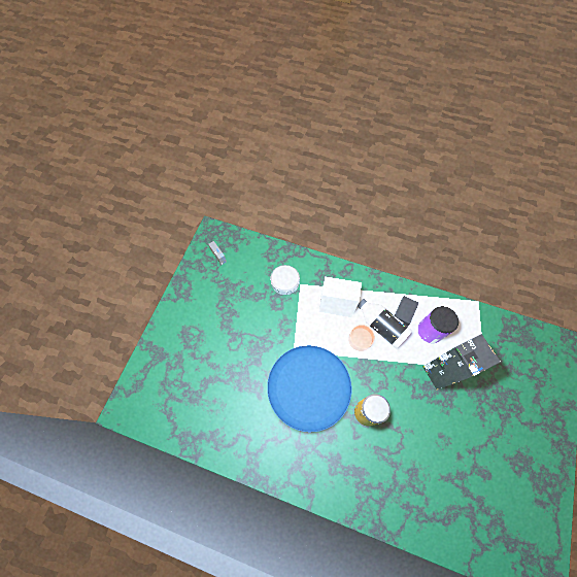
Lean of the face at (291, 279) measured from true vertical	89 deg
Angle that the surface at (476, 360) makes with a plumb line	90 deg
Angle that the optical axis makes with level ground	67 deg
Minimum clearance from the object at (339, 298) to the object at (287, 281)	72 millimetres
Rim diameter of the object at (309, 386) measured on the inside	218 millimetres
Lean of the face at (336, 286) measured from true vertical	90 deg
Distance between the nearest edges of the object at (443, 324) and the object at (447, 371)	38 millimetres
